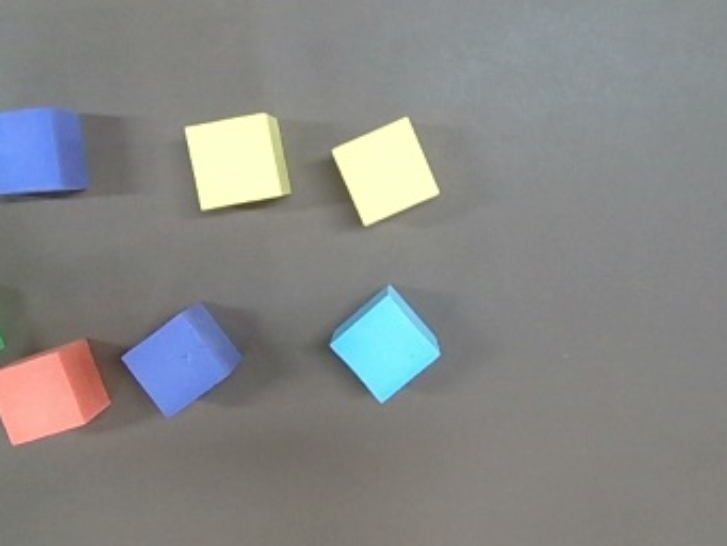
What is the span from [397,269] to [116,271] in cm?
23.1

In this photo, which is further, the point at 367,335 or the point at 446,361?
the point at 446,361

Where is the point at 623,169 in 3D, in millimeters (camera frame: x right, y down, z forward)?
(206, -81, 654)

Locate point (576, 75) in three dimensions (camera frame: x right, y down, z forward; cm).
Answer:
(16.6, -15.3, 64.7)

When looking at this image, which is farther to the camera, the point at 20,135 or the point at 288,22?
the point at 288,22

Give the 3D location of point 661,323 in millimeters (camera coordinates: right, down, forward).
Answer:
(244, 41, 666)

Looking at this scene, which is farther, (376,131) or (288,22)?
(288,22)

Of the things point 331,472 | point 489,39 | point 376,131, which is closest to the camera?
point 376,131

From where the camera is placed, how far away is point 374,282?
0.674 m

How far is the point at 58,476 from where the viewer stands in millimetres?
704

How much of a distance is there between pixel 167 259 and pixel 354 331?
0.173 metres

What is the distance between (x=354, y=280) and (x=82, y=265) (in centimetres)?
22.4

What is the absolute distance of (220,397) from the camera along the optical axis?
69.1 centimetres

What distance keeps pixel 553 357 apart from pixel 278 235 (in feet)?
0.807

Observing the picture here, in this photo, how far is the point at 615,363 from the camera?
0.672 metres

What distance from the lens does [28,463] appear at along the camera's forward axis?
0.703 metres

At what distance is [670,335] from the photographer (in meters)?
0.667

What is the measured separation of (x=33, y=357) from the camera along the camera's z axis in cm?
65.3

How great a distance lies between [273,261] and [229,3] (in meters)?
0.203

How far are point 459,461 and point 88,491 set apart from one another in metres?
0.320

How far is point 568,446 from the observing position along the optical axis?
68.2cm

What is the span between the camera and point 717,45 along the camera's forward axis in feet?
2.097

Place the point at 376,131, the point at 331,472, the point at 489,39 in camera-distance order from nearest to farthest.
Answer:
the point at 376,131 < the point at 489,39 < the point at 331,472
